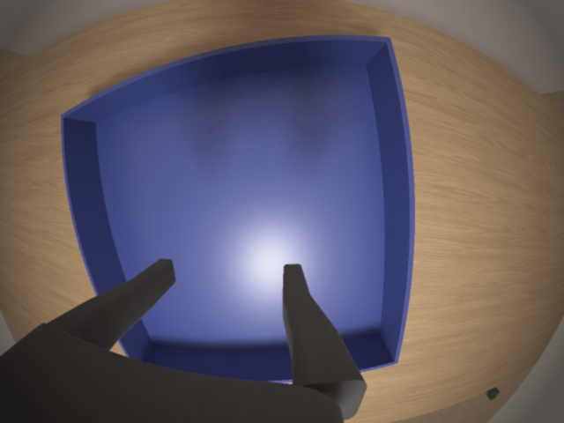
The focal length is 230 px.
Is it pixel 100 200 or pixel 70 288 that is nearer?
pixel 100 200

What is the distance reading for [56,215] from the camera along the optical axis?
232 mm

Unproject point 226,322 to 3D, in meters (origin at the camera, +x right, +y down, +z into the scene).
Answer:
(-0.065, 0.131, 0.249)

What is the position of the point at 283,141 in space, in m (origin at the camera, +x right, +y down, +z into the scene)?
(0.001, -0.064, 0.209)

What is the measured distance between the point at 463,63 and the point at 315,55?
0.199 meters

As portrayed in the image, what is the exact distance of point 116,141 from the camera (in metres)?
0.209

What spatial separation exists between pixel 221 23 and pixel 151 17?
10.0cm

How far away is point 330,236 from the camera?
8.88 inches

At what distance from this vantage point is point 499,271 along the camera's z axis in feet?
0.778

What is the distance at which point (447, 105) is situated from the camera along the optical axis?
0.648ft

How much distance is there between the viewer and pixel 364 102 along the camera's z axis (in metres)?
0.199

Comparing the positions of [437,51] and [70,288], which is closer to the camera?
[437,51]

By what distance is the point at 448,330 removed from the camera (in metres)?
0.256

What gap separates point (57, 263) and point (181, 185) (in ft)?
0.937

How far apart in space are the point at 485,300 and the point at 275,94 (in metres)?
0.407

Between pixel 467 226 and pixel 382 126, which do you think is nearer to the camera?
pixel 382 126

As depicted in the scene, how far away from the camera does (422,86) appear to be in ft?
0.640

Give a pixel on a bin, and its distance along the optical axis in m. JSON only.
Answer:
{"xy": [251, 199], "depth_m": 0.220}
